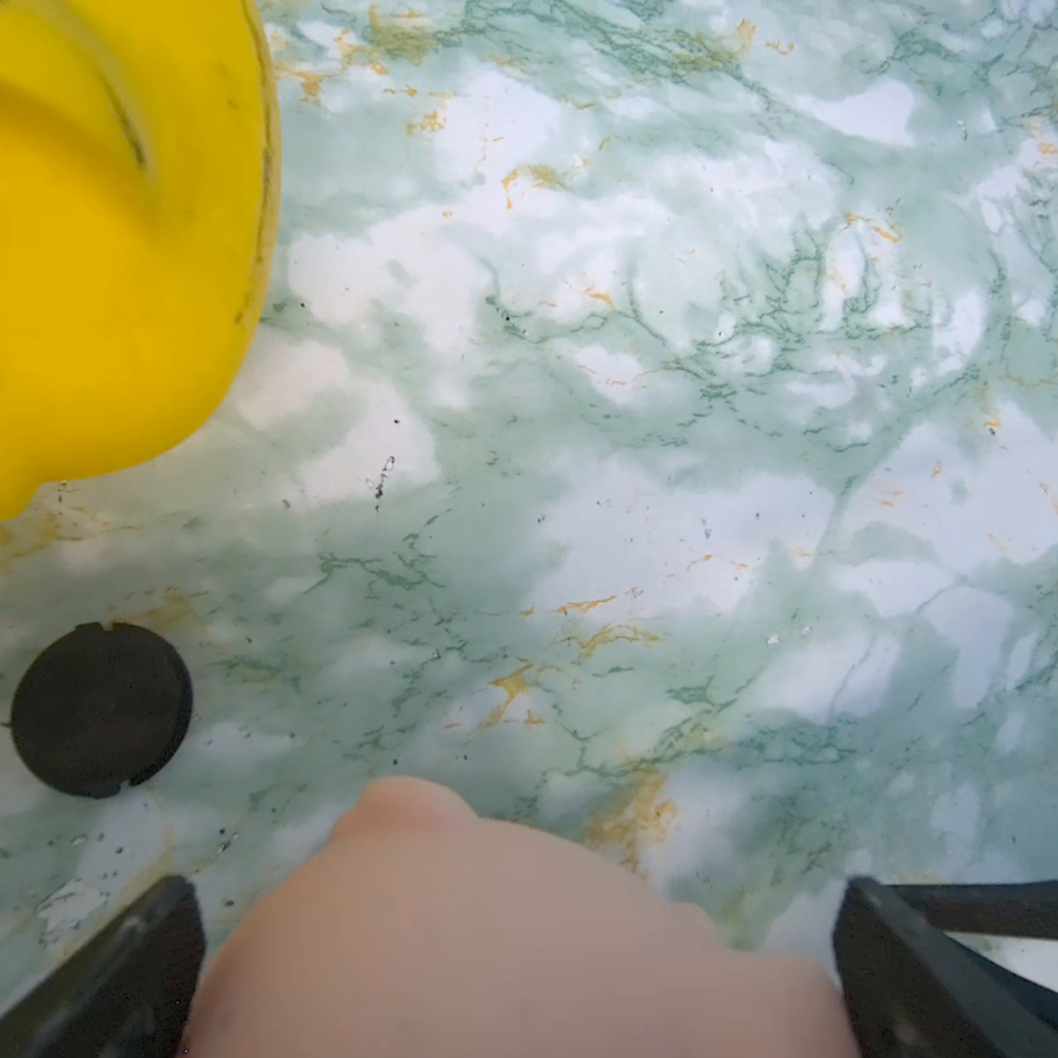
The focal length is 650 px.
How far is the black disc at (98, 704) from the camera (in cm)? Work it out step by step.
Real size ≈ 3.5 cm
Edges: (44, 650), (161, 768)
Size in pixels = √((161 - 44)² + (768 - 650)²) = 166 px
Depth = focal length × real size / size in pixels = 650 × 3.5 / 166 = 13.7 cm
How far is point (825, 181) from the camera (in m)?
0.25
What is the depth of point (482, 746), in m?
0.17
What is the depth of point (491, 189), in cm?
20.3
